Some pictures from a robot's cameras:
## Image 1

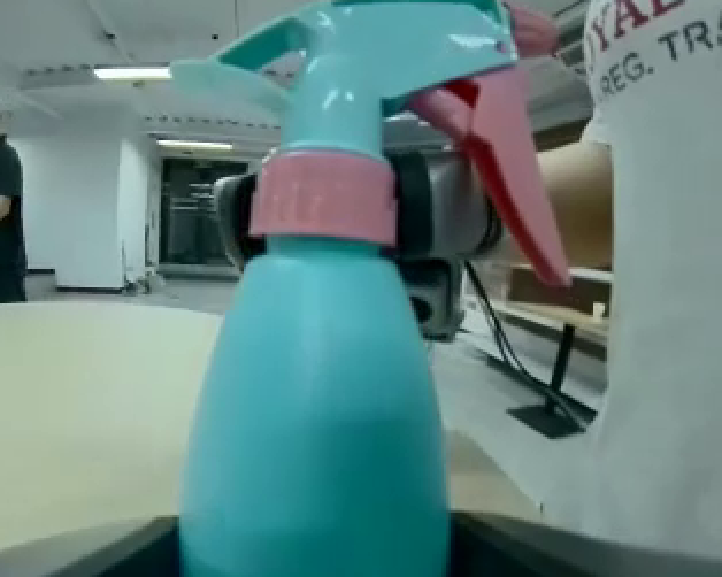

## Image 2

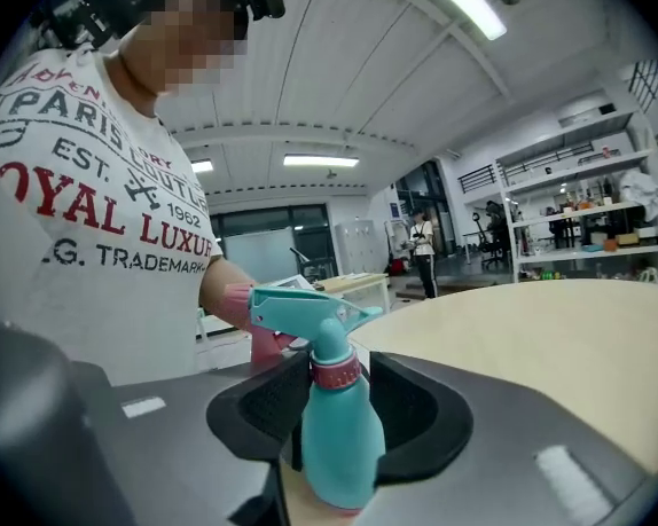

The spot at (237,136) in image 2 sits 1.72 meters from the camera.
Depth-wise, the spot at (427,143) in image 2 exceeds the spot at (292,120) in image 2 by 0.64 meters.
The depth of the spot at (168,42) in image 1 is 2.83 meters.
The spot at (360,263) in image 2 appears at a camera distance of 3.82 meters.
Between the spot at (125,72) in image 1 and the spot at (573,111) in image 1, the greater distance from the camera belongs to the spot at (573,111) in image 1.
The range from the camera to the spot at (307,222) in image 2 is 4.28 meters.
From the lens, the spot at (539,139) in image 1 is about 3.81 meters away.
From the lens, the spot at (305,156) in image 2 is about 2.18 meters away.
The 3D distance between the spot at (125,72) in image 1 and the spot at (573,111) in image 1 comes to 4.27 meters.
